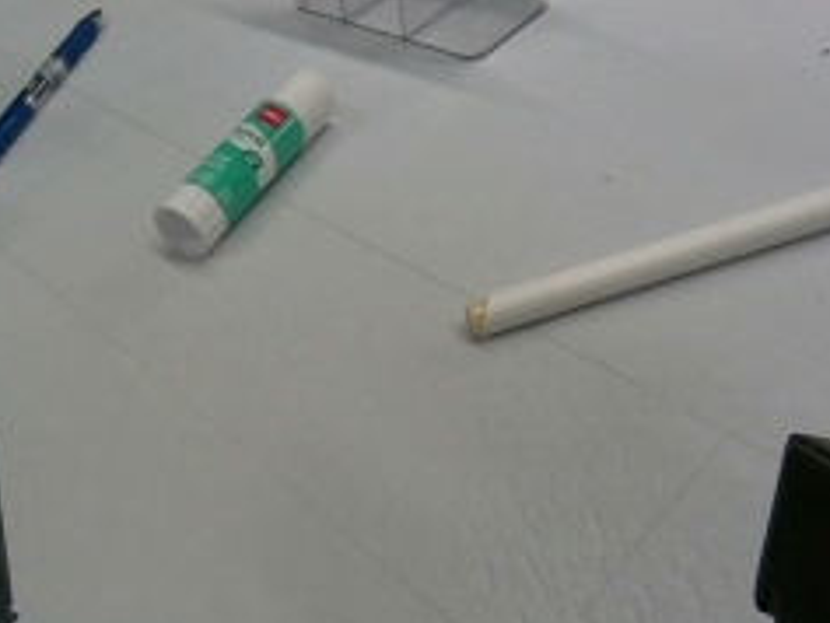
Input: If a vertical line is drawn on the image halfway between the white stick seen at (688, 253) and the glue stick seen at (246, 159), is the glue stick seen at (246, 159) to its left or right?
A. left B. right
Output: A
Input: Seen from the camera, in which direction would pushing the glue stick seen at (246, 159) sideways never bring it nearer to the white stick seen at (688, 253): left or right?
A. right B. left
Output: B
